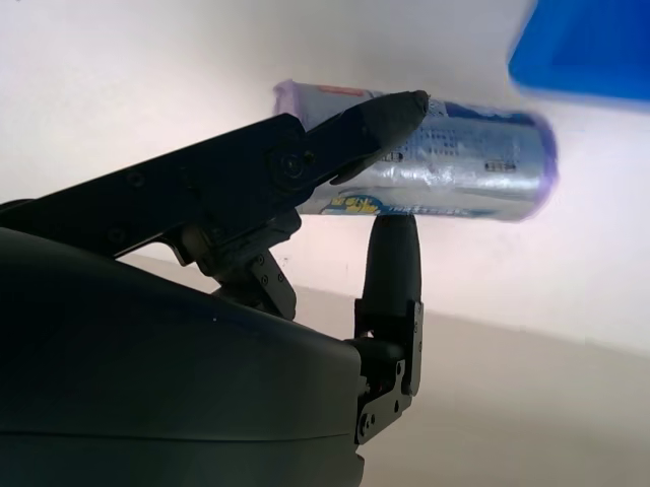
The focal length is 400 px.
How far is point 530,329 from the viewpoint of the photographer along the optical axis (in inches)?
20.90

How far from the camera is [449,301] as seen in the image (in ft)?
1.597

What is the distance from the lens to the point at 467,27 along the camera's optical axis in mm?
171

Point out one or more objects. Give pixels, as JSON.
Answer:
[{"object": "packet", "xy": [447, 163]}]

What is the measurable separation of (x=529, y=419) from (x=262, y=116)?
57.6 centimetres

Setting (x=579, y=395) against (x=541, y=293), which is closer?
(x=541, y=293)

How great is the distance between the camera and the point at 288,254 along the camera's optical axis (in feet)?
1.428

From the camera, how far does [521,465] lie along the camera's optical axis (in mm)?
586

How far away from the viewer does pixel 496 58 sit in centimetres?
18.2

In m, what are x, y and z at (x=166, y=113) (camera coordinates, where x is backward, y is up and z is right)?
(-0.257, 0.085, -0.108)

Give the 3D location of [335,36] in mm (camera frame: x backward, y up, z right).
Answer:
(-187, 98, 1)

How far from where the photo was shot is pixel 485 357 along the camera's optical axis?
0.559m

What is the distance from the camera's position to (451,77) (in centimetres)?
19.7

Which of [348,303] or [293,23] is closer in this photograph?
[293,23]

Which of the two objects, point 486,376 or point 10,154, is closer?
point 10,154

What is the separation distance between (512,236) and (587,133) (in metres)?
0.124

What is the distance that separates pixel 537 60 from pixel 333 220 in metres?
0.257

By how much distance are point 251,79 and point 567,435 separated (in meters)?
0.649
